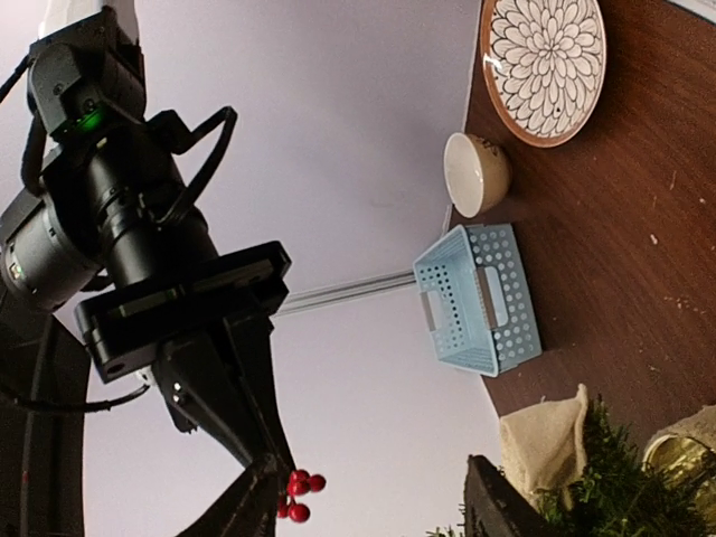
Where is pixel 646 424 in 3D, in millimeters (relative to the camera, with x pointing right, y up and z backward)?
(286, -148, -295)

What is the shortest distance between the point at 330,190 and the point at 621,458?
0.630m

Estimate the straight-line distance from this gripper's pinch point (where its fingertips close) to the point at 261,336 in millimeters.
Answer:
78

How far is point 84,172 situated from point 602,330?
473 millimetres

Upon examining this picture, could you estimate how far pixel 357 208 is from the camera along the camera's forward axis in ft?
2.422

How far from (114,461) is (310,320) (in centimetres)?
59.0

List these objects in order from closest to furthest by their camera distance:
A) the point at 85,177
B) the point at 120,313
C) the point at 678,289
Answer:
the point at 120,313, the point at 85,177, the point at 678,289

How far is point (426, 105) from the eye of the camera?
590mm

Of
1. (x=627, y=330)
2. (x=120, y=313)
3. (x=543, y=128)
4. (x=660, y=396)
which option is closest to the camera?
(x=120, y=313)

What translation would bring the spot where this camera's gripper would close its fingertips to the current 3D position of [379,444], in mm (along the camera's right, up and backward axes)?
(22, -271, -603)

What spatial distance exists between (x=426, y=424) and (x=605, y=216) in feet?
1.784

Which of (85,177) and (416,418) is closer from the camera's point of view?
(85,177)

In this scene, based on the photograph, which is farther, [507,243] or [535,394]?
[535,394]

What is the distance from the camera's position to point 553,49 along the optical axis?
11.96 inches

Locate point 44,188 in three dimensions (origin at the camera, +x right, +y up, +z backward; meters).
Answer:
(-0.180, 0.051, -0.151)

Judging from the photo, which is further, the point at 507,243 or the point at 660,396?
the point at 507,243

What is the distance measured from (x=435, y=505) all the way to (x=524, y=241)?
1.642 ft

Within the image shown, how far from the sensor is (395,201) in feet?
2.450

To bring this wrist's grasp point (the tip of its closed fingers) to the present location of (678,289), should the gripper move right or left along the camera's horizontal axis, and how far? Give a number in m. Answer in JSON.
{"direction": "right", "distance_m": 0.261}

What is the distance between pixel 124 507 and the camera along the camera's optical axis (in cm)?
59.7

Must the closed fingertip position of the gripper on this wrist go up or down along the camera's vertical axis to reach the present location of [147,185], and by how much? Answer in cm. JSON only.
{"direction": "up", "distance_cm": 9.9}

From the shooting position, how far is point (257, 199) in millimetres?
667

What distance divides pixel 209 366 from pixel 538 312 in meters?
0.460

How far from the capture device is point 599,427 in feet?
0.533

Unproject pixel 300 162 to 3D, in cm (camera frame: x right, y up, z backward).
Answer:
(-11.8, 20.5, -62.8)

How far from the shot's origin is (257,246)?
6.78 inches

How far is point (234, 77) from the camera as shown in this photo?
48.1 centimetres
